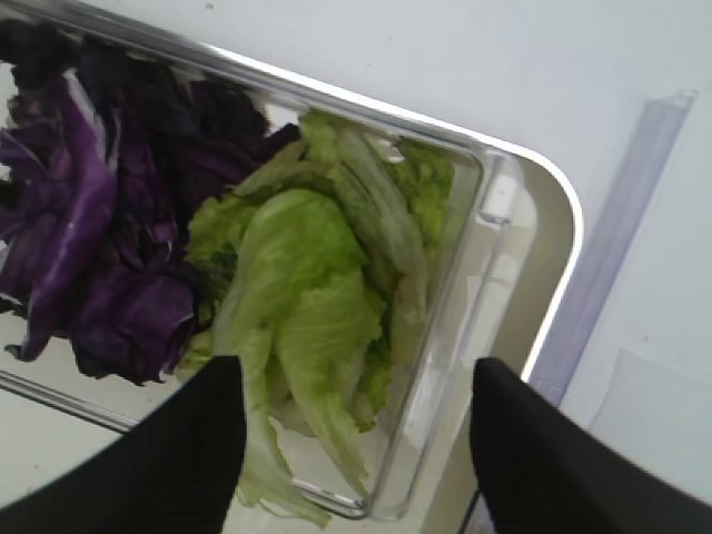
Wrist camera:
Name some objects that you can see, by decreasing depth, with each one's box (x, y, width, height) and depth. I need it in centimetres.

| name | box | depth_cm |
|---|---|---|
| green lettuce leaf | [175, 330, 39, 53] | 21.8 |
| green lettuce leaf | [352, 338, 41, 94] | 21.1 |
| green lettuce leaf | [234, 141, 100, 63] | 20.7 |
| clear plastic container | [0, 1, 576, 519] | 20.4 |
| green lettuce leaf | [301, 113, 127, 217] | 20.2 |
| green lettuce leaf | [386, 140, 68, 126] | 19.9 |
| green lettuce leaf | [186, 195, 71, 125] | 19.7 |
| green lettuce leaf | [276, 269, 106, 226] | 18.9 |
| green lettuce leaf | [238, 189, 128, 135] | 17.9 |

